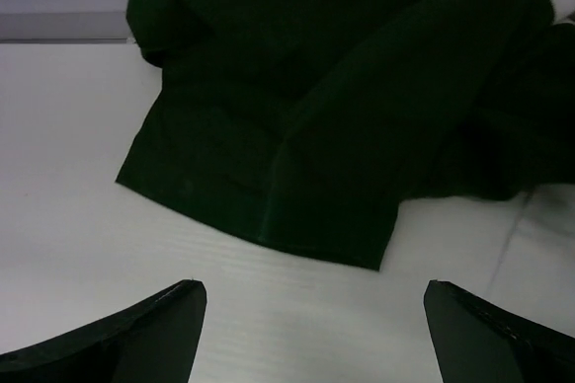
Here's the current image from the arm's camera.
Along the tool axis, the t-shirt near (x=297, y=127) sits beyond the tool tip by 9 centimeters.
